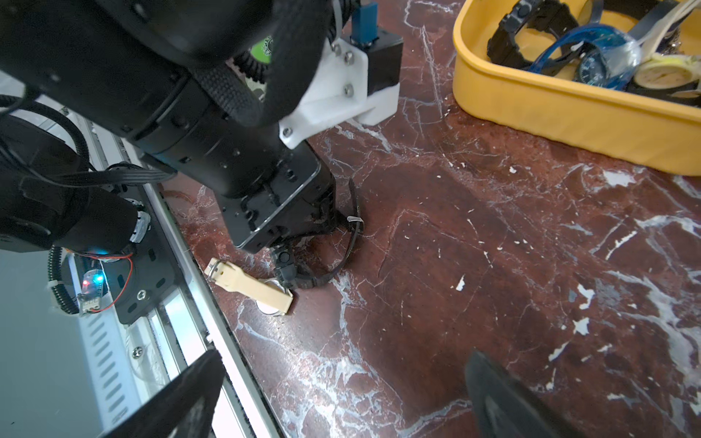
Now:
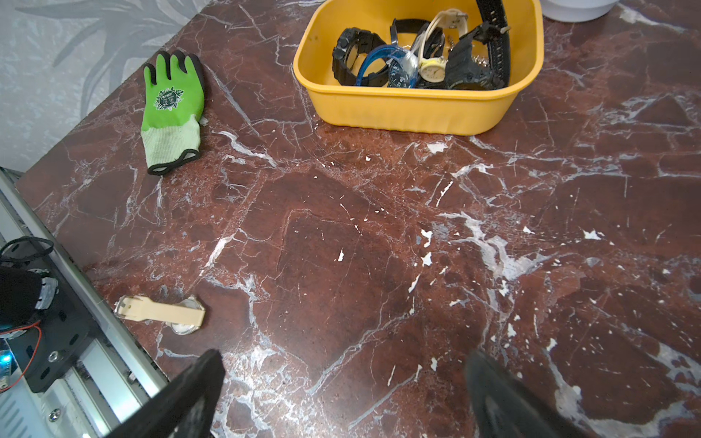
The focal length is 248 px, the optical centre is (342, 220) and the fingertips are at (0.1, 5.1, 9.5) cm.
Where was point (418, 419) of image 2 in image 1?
out of view
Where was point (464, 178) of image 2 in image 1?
[656, 232]
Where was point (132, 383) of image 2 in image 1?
[208, 345]
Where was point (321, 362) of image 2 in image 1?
[419, 404]
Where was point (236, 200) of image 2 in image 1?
[339, 179]
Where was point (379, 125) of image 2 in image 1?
[543, 130]
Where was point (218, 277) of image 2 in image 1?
[309, 263]
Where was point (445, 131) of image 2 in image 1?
[641, 160]
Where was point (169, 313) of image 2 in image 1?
[258, 290]
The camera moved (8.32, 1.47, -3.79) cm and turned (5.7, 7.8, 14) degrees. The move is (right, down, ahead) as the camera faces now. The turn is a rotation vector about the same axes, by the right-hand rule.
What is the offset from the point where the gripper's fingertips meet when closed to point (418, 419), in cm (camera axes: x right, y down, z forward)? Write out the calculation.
In image 1: out of view, so can't triangulate
Depth by eye ≈ 19.0 cm
Right of the camera ≈ 5.9 cm
Down from the camera ≈ 14.3 cm
From the fingertips = (right, down, depth) − fingertips = (5.9, 14.3, 19.0) − (0.1, 5.1, 9.5) = (5.8, 9.2, 9.5) cm
If I closed now, would that point be between the fingertips? no
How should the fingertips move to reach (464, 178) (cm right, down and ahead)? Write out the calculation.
In image 1: (656, 232)
Lens distortion: small
Without the rotation = (656, 232) rotated by (-5.7, -7.8, -14) degrees = (577, 191)
Parallax in x = 577 − 464 = 113 px
Pixels from centre = 577 − 342 = 235 px
Depth = (focal length × move right − pixels from centre × move ahead) / parallax = (248 × 8.32 − 235 × (-3.79)) / 113 = (2063.36 − (-890.65)) / 113 = 2954.01 / 113 = 26.1 cm
Right of the camera ≈ 12.9 cm
Down from the camera ≈ -4.1 cm
From the fingertips = (right, down, depth) − fingertips = (12.9, -4.1, 26.1) − (0.1, 5.1, 9.5) = (12.8, -9.2, 16.6) cm
If I closed now, would that point be between the fingertips? no
